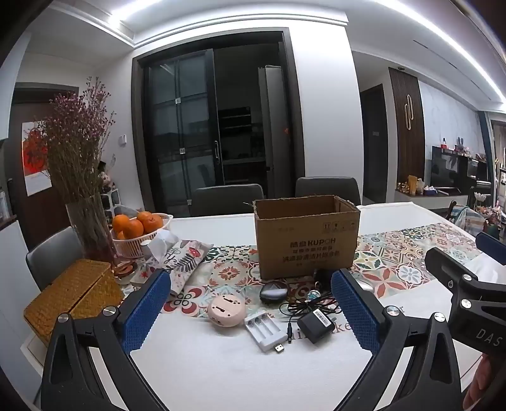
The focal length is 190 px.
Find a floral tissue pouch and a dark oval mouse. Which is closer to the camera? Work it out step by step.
Floral tissue pouch: at (182, 258), depth ~ 44.7 cm
Dark oval mouse: at (274, 291), depth ~ 35.9 cm
Comparison: 35.9 < 44.7
Closer to the camera: dark oval mouse
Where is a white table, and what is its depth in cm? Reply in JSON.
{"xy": [237, 373], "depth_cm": 21.7}
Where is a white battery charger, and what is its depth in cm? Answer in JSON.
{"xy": [264, 329], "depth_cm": 29.3}
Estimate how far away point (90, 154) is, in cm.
37.1
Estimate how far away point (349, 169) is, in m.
1.573
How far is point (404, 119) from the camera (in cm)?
193.2
